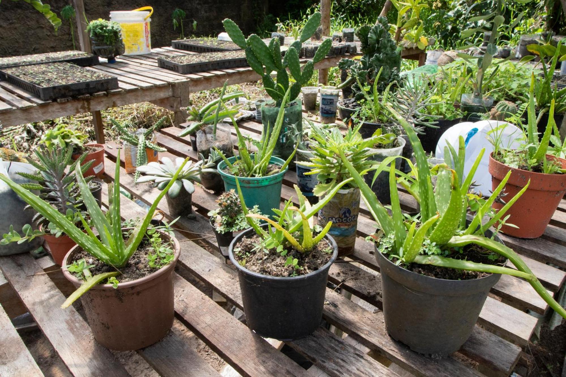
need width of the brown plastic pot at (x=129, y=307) 0.20 m
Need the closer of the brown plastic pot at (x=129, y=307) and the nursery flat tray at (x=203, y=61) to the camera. the brown plastic pot
